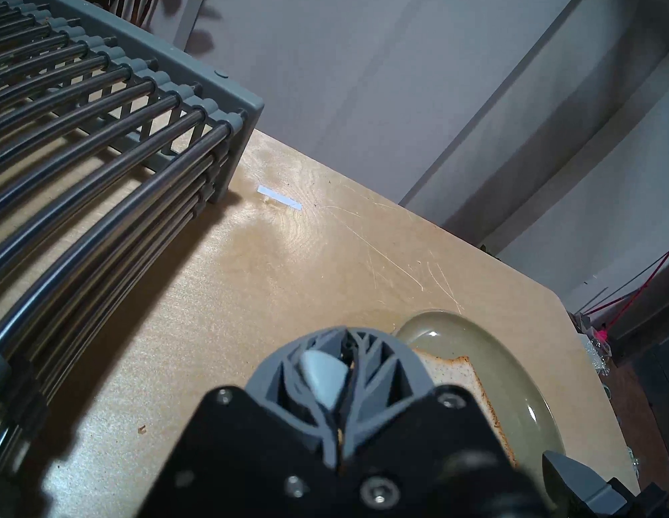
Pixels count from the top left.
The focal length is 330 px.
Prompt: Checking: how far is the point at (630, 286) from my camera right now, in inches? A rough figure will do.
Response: 102 in.

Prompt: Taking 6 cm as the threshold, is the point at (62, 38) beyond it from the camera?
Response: Yes.

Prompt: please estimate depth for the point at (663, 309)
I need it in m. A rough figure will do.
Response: 2.82 m.

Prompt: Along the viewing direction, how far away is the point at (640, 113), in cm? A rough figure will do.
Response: 135 cm.

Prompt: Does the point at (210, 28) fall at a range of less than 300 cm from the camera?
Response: Yes.

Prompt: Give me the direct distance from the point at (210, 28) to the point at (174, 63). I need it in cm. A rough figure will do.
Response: 153 cm.

